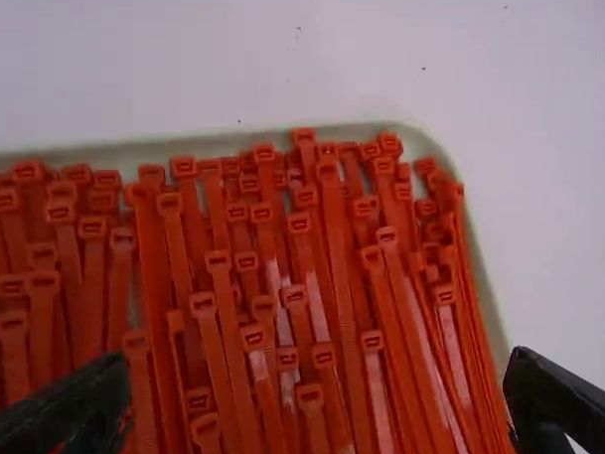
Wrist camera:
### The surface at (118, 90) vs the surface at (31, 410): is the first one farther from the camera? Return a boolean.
True

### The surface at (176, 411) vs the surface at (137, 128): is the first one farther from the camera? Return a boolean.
False

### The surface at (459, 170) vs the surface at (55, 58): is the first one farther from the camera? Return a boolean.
True

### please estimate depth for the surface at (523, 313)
Around 0.186 m.

